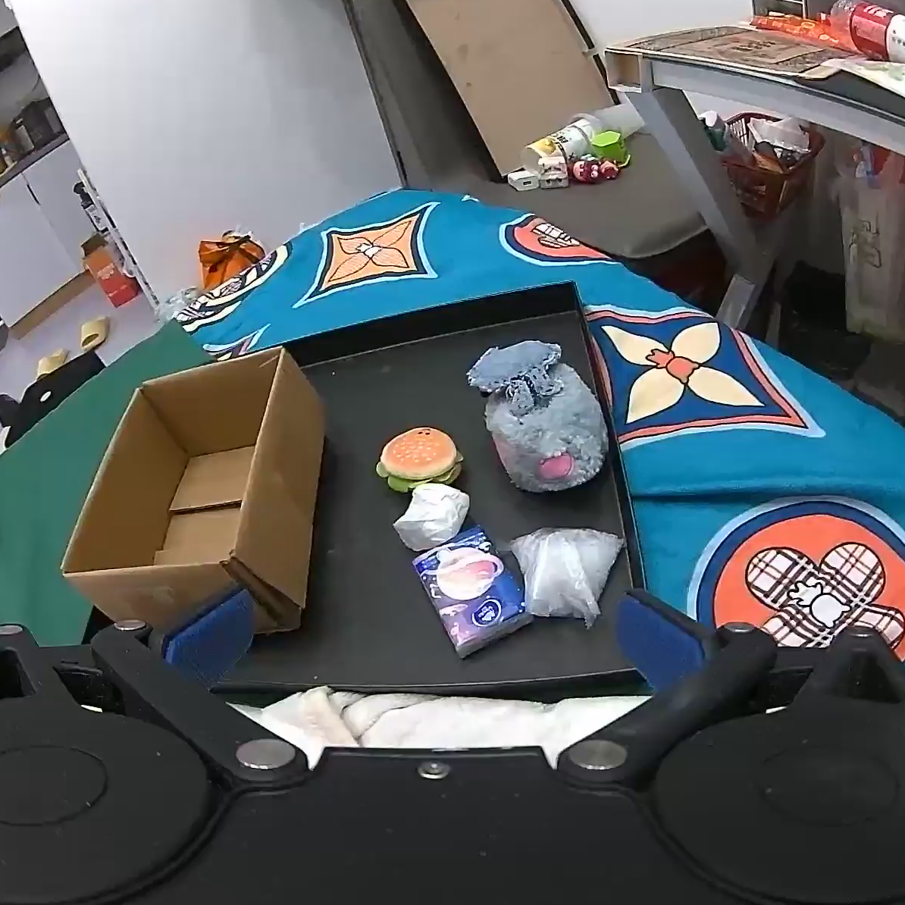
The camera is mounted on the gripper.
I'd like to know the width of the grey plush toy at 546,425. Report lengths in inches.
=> 2.6 inches or so.
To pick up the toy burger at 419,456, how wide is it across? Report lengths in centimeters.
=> It's about 5.6 centimeters across.
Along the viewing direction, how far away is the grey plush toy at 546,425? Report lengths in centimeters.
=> The depth is 33.0 centimeters.
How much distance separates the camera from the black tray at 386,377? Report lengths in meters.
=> Around 0.486 meters.
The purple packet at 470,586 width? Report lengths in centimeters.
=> Probably around 4.8 centimeters.
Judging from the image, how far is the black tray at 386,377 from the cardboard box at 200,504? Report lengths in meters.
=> 0.190 meters
